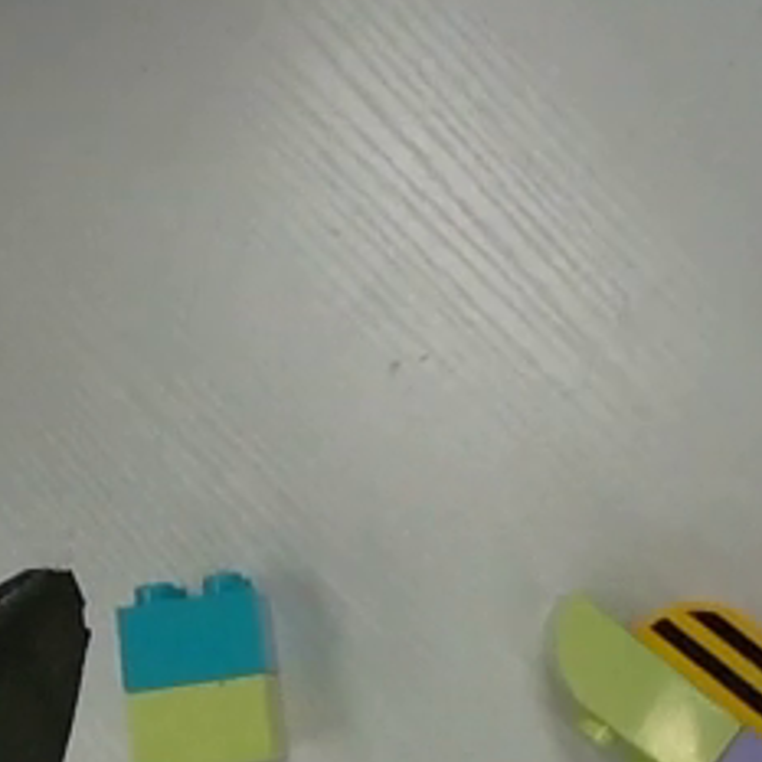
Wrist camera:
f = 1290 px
the teal-blue lego, width
Use cm. Just the number. 2.1
How far off is the teal-blue lego from whoever took this picture, in cm? Just the number. 28.7
